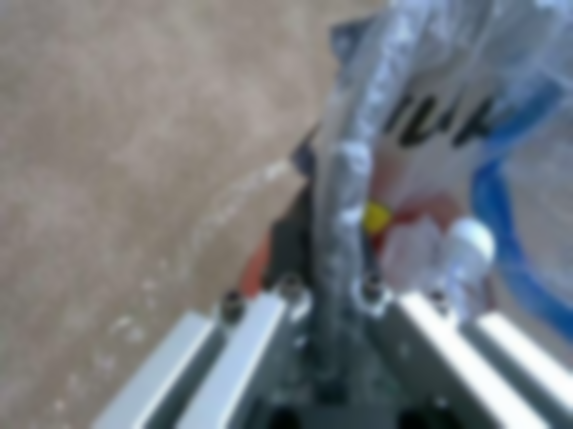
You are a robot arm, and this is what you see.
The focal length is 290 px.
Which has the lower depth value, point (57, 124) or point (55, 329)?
Point (55, 329).

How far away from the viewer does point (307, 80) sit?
28.5 in.

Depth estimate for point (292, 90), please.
27.2 in.

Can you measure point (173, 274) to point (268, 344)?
15.8 in.

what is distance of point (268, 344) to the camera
3.1 in.

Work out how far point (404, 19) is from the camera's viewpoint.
4.3 in.

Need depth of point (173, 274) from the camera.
17.3 in.

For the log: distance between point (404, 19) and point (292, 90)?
23.7 in.

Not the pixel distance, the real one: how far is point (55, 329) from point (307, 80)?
24.1 in.

